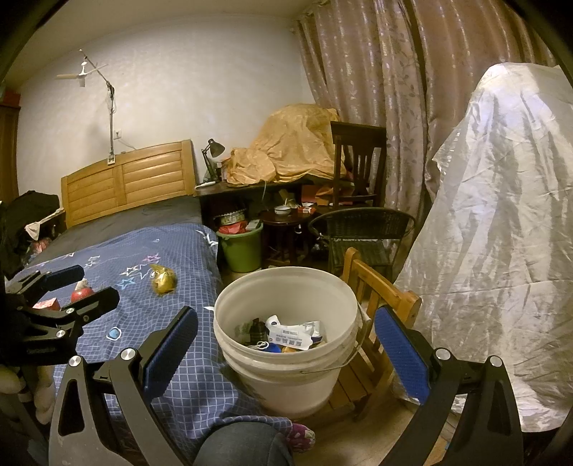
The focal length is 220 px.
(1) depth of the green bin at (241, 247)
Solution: 1.43 m
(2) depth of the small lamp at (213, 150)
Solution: 1.55 m
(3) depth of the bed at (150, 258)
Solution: 0.63 m
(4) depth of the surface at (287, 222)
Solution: 1.14 m
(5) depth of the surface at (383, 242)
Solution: 1.18 m
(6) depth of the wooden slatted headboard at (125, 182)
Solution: 1.55 m
